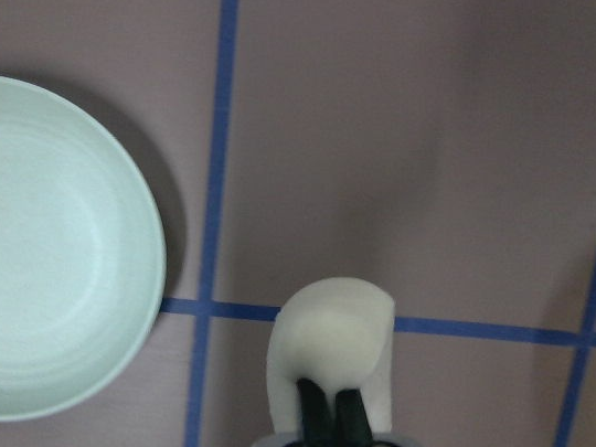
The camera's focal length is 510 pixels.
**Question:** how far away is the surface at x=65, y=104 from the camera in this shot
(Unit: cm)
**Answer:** Estimated at 26.7 centimetres.

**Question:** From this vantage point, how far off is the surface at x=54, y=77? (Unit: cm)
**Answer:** Depth: 29.1 centimetres.

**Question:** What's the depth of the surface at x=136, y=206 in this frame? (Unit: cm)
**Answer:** I'd estimate 28.9 centimetres.

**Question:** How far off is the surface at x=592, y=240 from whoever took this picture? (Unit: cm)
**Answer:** 31.5 centimetres or so.

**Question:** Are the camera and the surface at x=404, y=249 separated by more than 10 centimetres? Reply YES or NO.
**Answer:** YES

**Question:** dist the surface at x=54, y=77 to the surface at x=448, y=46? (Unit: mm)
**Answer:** 227 millimetres

